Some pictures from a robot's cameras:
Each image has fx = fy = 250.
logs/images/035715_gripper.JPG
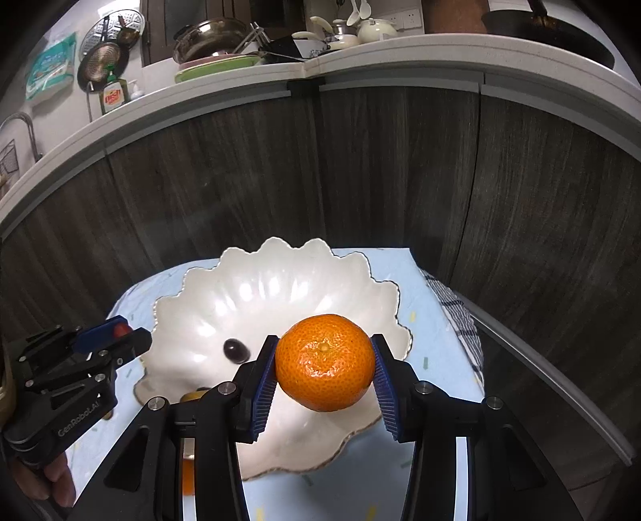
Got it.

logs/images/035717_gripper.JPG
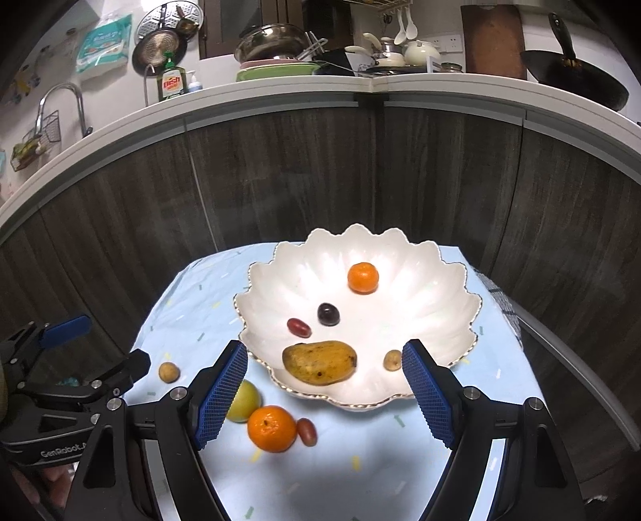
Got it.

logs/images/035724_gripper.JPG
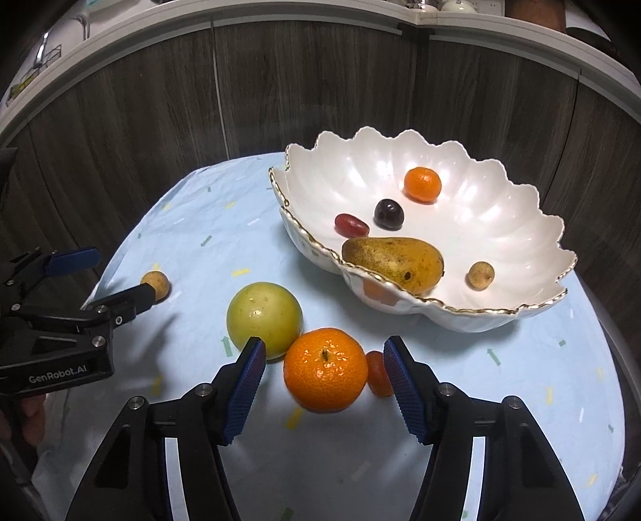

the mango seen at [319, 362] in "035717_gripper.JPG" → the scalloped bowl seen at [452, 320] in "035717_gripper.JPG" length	16.2 cm.
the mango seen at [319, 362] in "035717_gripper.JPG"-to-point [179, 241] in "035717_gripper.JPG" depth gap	24.5 cm.
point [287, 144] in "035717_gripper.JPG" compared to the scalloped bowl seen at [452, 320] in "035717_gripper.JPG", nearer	The scalloped bowl seen at [452, 320] in "035717_gripper.JPG".
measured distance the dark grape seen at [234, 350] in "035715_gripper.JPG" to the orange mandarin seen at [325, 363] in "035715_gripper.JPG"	18.9 cm.
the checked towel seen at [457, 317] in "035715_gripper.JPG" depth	28.2 cm.
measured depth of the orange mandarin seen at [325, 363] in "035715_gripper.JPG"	8.9 cm.
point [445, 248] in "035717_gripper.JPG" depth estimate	42.7 cm.
